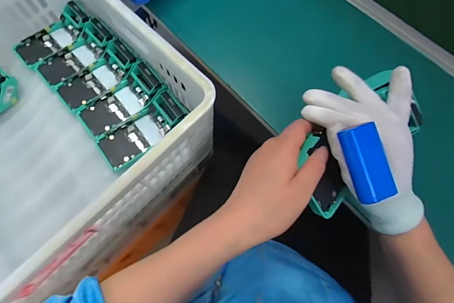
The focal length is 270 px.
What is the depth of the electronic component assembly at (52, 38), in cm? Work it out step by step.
Endpoints: (23, 61), (85, 11)
Real span ≈ 17.2 cm
Span in the image = √((85 - 23)² + (61 - 11)²) = 80 px
Distance from the camera = focal length · real span / span in the image = 270 · 17.2 / 80 = 58.0 cm
